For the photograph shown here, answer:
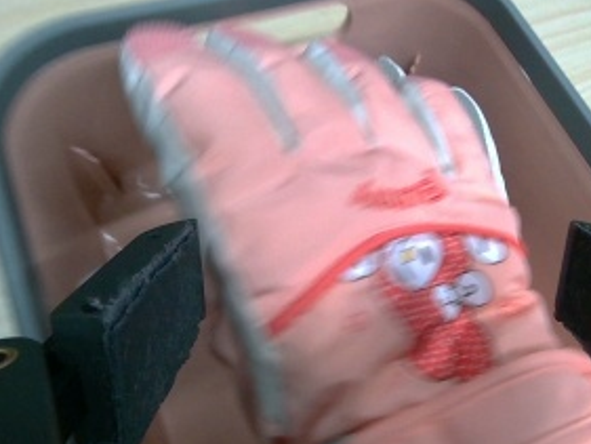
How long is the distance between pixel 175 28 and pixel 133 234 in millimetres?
100

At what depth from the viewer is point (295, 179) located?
125 mm

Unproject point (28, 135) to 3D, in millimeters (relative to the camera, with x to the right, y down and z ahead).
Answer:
(-91, -30, 166)

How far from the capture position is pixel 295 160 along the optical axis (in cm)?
12.5

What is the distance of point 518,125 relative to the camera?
0.190m

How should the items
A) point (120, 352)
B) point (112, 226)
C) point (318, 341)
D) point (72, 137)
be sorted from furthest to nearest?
point (112, 226) > point (72, 137) > point (318, 341) > point (120, 352)

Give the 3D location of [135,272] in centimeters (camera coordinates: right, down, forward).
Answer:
(-2.5, 0.8, 7.6)

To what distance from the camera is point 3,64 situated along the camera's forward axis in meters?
0.154

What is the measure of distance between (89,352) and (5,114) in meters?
0.124

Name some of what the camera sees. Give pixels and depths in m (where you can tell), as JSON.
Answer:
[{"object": "pink glove", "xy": [369, 280]}, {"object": "tray", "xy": [562, 85], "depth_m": 0.166}]

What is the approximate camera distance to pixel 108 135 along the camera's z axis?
19.1 centimetres

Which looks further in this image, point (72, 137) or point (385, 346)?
point (72, 137)

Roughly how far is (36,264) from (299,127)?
101 mm

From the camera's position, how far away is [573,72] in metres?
0.286

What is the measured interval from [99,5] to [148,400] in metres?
0.258

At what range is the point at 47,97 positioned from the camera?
0.165 metres

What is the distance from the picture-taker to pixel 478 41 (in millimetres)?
192

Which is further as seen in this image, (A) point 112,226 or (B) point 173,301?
(A) point 112,226
